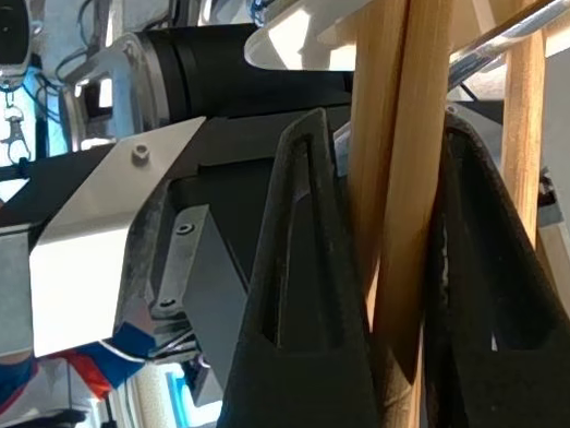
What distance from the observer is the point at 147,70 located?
1.501 feet

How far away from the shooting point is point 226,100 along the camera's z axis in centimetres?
45.8

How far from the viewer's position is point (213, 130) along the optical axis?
0.416 meters

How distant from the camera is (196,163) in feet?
1.317

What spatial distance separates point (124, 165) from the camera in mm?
389

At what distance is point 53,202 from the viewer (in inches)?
14.42

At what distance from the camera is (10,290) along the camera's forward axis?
0.391 meters
